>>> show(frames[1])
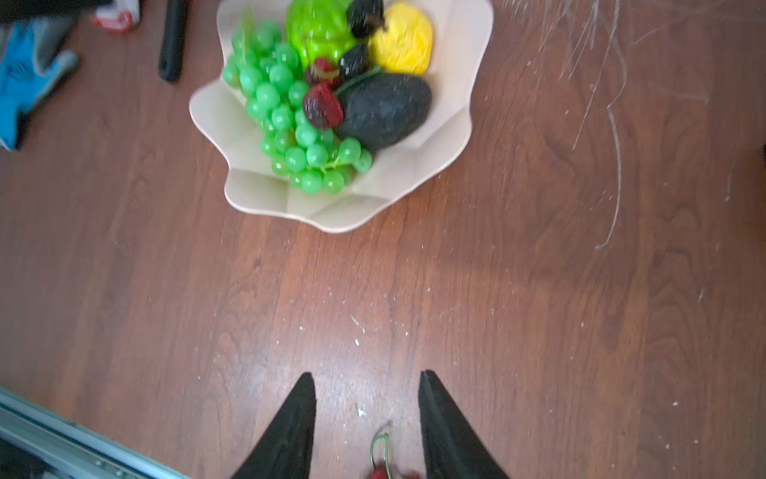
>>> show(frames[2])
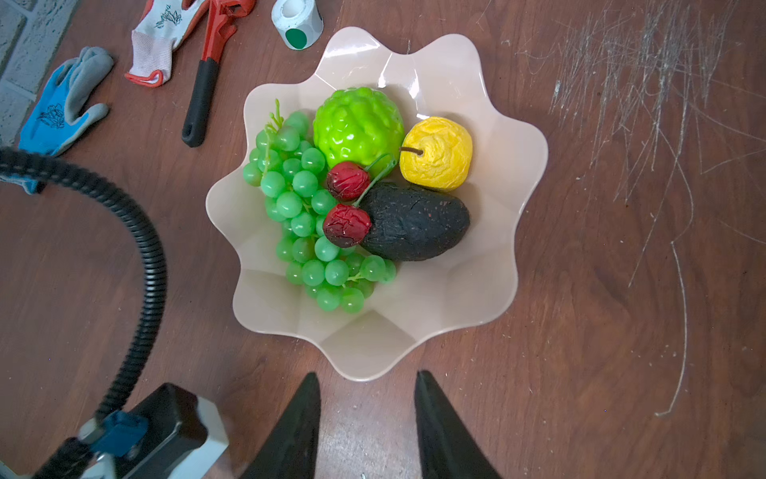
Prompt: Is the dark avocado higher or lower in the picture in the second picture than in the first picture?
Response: lower

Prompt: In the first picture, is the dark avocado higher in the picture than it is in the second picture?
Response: yes

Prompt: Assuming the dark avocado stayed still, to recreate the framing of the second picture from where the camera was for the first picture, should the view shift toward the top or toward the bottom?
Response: toward the top

